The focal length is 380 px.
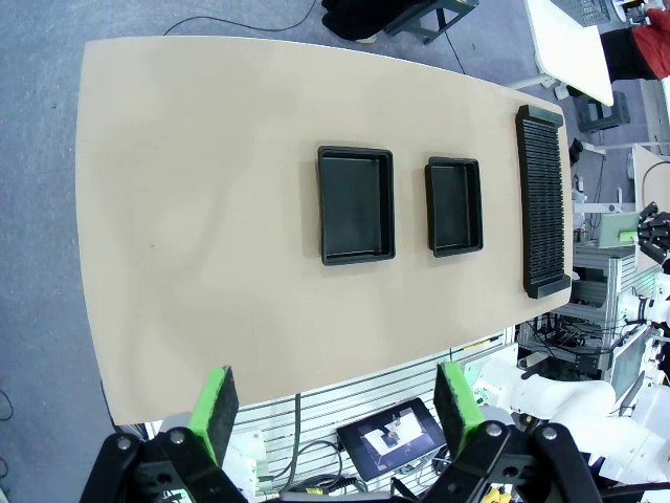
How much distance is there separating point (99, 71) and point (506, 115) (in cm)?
84.8

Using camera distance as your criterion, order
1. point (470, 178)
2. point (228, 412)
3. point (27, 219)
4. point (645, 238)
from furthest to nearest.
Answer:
point (27, 219) > point (470, 178) > point (645, 238) > point (228, 412)

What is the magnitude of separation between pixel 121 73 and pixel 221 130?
182mm

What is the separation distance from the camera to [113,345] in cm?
47.7

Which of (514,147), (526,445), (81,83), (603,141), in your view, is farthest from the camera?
(603,141)

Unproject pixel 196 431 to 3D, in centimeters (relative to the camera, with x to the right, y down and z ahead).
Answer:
(-3.9, 4.9, 9.3)

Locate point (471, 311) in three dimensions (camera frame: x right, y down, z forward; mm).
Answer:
(302, 122, 792)

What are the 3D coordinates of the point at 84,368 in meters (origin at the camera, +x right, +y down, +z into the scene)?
(-0.959, 0.428, 1.172)

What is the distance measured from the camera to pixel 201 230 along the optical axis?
0.53 meters

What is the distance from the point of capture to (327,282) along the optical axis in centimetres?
62.5

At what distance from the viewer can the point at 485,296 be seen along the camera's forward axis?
2.656 feet

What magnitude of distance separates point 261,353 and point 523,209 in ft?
2.28

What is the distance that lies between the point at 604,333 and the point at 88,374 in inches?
93.45

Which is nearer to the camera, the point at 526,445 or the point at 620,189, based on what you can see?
the point at 526,445

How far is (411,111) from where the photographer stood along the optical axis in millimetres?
677

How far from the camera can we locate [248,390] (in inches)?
22.73

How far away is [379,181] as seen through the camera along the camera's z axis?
0.65 m

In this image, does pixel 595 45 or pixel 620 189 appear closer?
pixel 595 45

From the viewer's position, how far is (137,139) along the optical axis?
47.0 cm

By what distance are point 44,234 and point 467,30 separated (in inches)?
95.40

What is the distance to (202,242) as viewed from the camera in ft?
1.74

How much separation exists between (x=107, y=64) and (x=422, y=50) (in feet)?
5.74
